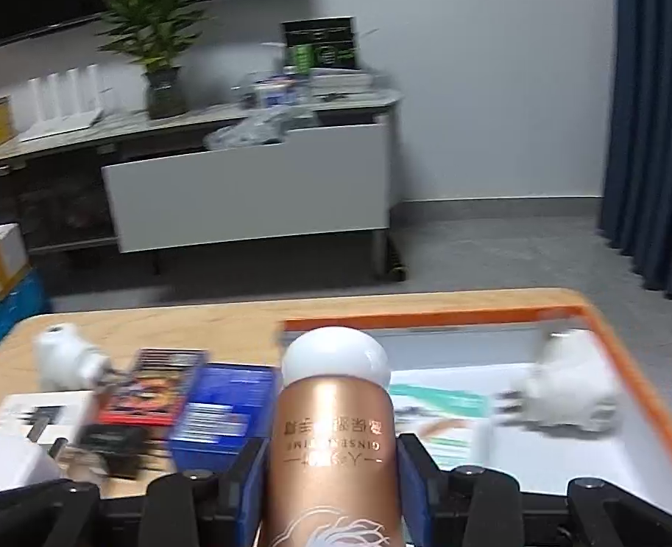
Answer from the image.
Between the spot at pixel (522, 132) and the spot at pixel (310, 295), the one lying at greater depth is the spot at pixel (522, 132).
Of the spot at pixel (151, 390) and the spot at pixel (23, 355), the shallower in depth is the spot at pixel (151, 390).
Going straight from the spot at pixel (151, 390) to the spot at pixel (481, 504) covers 34.1 centimetres.
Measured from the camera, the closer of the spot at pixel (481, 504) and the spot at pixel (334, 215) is the spot at pixel (481, 504).
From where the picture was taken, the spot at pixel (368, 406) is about 13.3 centimetres away.
